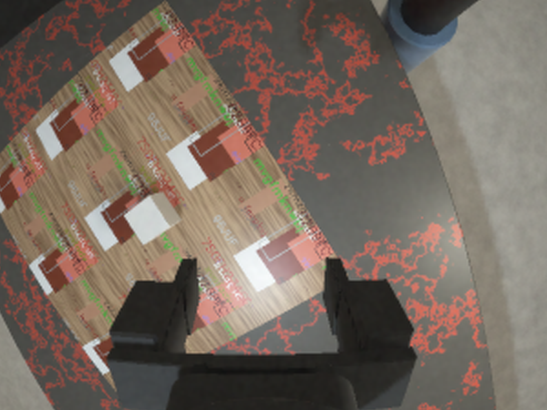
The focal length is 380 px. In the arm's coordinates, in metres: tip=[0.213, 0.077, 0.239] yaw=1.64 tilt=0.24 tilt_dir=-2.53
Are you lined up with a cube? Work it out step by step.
Cube: at (152, 217)
Where the gripper would land: (291, 198)
Error right in the image ≈ -0.160 m
Error up in the image ≈ -0.018 m
Image right, in the arm's axes = (cos(yaw), sin(yaw)) = (cos(1.64), sin(1.64)) = (-0.069, 0.998)
Image up, in the arm's axes = (-sin(yaw), cos(yaw)) = (-0.998, -0.069)
Move = error right × image right + error up × image up = -0.160 × (-0.069, 0.998) + (-0.018) × (-0.998, -0.069) = (0.029, -0.158) m
Goal = tip + move = (0.213, 0.077) + (0.029, -0.158) = (0.242, -0.081) m
Distance to move = √(0.029² + (-0.158)²) = 0.161 m
Lined up (within 0.02 m)? 0.161 ≥ 0.02, so no
